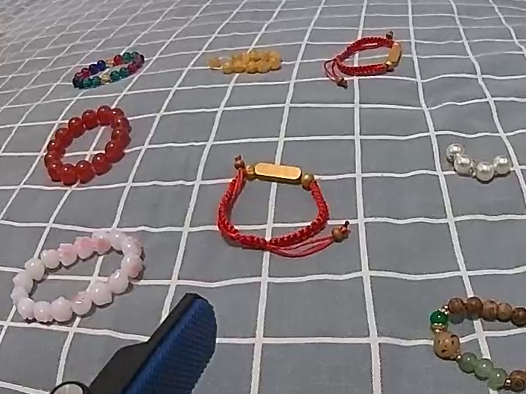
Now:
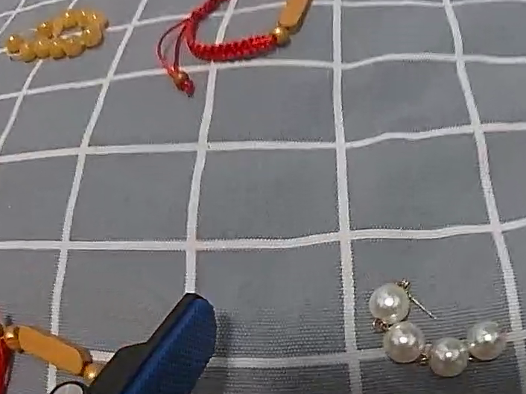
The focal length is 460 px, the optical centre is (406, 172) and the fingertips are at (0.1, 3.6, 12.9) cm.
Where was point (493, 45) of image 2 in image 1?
[497, 71]
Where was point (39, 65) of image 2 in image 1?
[237, 75]
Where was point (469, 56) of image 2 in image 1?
[485, 75]
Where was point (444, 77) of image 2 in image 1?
[474, 83]
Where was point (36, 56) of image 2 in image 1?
[233, 70]
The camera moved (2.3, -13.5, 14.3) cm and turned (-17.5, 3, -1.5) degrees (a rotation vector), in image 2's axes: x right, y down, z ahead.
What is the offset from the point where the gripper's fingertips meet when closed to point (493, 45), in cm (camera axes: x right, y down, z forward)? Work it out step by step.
In image 1: (497, 71)
Lens distortion: small
Corrected for the turn = (497, 71) rotated by (17.5, -3, 1.5) degrees = (487, -88)
Shift in y = -88 - 45 = -133 px
Pixels from centre = -88 - 172 = -260 px
Depth = (focal length · move down - pixels from centre · move ahead) / shift = (460 · (-13.5) - (-260) · 14.3) / (-133) = (-6210 - (-3718)) / (-133) = -2492 / (-133) = 18.7 cm
Right of the camera ≈ 3.7 cm
Down from the camera ≈ -5.4 cm
Offset = (right, down, depth) - fingertips = (3.7, -5.4, 18.7) - (0.1, 3.6, 12.9) = (3.6, -9.0, 5.8) cm
Between the fingers? no
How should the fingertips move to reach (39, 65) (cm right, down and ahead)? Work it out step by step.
In image 1: (237, 75)
Lens distortion: too large to triangulate
Estimated depth ≈ 16.2 cm
Right of the camera ≈ -17.5 cm
Down from the camera ≈ -5.1 cm
Offset = (right, down, depth) - fingertips = (-17.5, -5.1, 16.2) - (0.1, 3.6, 12.9) = (-17.6, -8.7, 3.3) cm
Between the fingers? no
